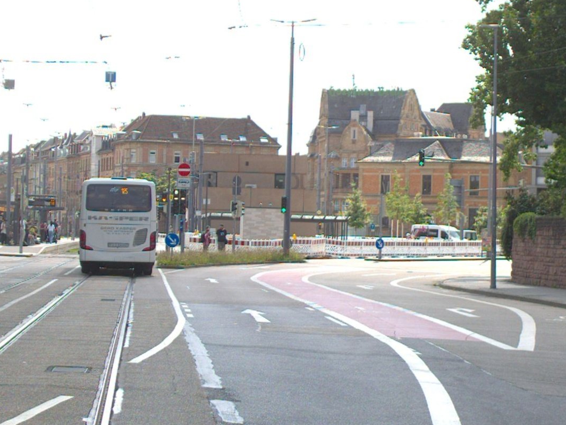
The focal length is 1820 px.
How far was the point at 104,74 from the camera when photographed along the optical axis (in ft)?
167

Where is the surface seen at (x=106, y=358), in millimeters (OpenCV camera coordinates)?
(-2018, 1649, 20743)

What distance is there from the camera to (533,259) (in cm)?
6714

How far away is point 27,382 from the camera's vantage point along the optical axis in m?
17.3

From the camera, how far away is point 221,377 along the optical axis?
61.8 ft

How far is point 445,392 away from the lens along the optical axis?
18.8m

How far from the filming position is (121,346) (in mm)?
22969

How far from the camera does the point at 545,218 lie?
64981 millimetres

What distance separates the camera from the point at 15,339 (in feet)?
77.5

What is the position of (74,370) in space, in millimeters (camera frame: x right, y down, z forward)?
(-2180, 1640, 18999)

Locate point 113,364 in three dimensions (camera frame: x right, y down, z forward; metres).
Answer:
(-1.86, 1.66, 20.01)

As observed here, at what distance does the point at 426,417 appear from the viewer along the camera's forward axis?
16241 millimetres
